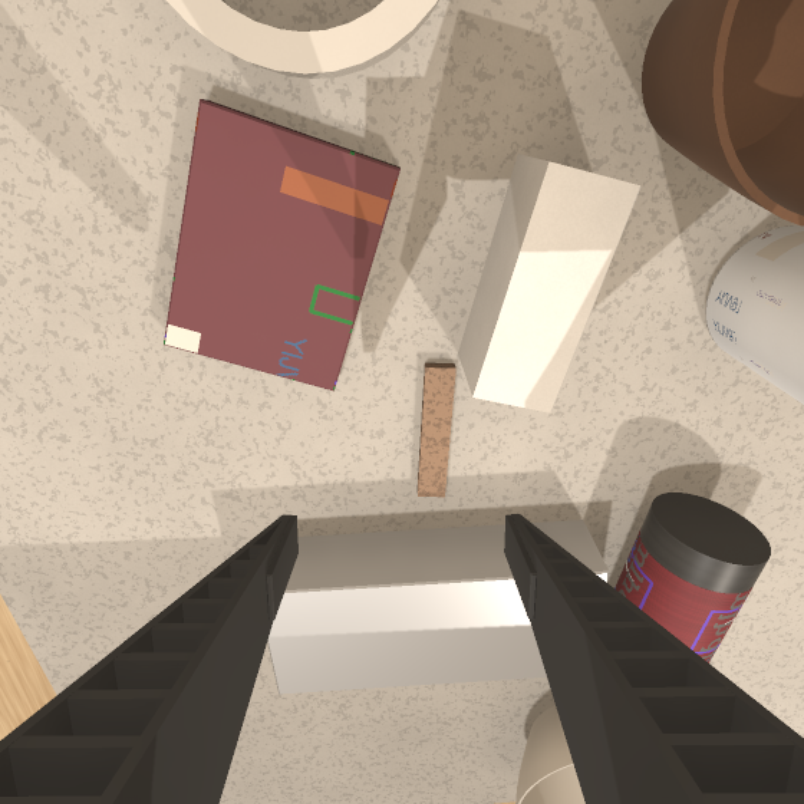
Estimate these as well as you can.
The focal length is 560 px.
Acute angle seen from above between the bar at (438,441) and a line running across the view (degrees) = 88
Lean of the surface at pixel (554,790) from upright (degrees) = 26
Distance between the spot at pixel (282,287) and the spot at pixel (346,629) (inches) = 5.8
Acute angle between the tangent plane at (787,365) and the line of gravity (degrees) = 0
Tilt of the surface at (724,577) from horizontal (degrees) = 9
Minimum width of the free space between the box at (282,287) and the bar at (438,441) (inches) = 1.3
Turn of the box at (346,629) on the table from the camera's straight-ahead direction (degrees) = 89
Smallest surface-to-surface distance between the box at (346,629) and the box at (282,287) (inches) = 3.1
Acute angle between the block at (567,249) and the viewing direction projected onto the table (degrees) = 17
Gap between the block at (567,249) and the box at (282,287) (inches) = 1.5
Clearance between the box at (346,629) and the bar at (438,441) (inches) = 0.8
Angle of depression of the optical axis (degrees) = 63
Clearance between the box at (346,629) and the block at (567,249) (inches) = 3.2
